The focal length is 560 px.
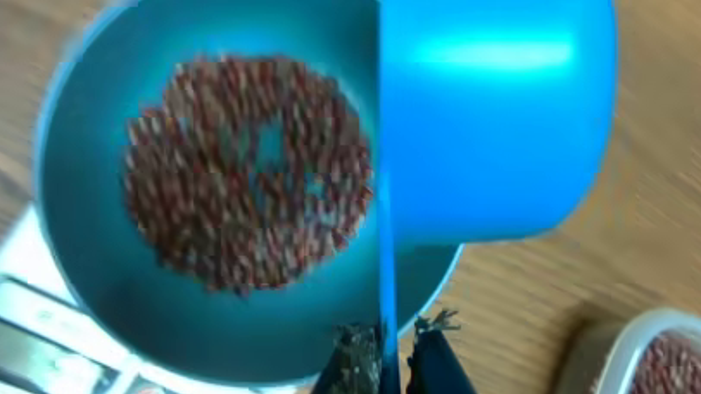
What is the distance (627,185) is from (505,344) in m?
0.149

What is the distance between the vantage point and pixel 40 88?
290 mm

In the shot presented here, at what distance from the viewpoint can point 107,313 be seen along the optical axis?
209mm

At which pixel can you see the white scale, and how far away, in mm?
[2,334], 269 mm

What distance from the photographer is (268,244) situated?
0.897 ft

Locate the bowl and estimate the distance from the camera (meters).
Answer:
[88, 272], 0.214 meters

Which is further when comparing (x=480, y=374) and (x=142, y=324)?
(x=480, y=374)

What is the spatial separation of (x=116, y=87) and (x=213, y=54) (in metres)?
0.045

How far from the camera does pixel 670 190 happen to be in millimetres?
404

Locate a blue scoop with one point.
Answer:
(492, 66)

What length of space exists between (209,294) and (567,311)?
239mm

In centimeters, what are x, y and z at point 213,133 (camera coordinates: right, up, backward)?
(-6.2, 2.9, -26.3)

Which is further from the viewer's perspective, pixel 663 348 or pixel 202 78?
pixel 663 348

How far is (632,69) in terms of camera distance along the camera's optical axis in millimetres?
397

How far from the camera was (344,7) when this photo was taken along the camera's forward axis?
0.241 metres

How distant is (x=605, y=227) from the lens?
0.385 meters

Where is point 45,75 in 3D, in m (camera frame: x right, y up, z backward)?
(-0.151, 0.061, -0.291)

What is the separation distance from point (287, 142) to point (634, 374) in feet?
0.819

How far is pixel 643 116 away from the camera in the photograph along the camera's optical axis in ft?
1.306

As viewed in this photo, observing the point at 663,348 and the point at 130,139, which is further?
the point at 663,348
